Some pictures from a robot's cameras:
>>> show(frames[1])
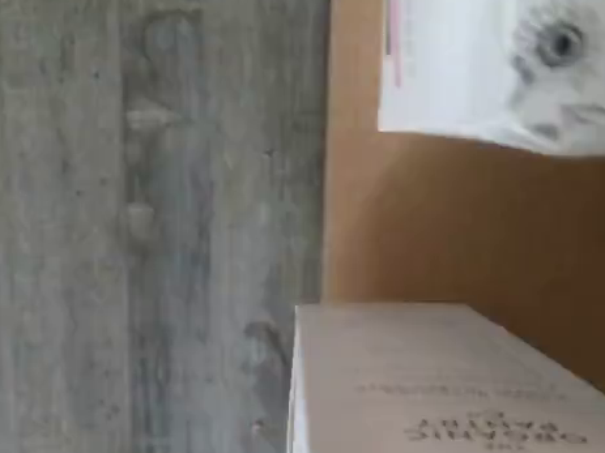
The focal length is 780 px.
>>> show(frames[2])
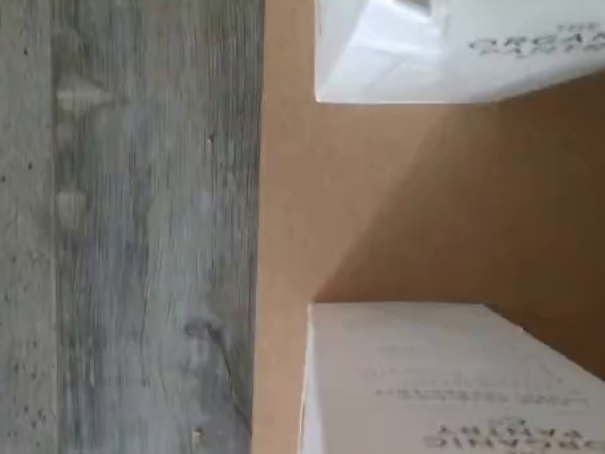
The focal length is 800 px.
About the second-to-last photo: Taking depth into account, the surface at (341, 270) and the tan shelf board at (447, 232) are four centimetres apart.
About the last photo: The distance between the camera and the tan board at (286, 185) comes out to twenty-nine centimetres.
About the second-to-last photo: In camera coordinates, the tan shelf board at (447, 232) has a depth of thirty-one centimetres.
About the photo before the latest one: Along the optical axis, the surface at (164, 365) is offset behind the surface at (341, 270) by seven centimetres.
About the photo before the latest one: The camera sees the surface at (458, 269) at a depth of thirty-one centimetres.
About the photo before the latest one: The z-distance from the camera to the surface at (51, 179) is thirty-seven centimetres.
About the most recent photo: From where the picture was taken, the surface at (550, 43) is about thirteen centimetres away.
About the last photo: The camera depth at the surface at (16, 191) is thirty-six centimetres.
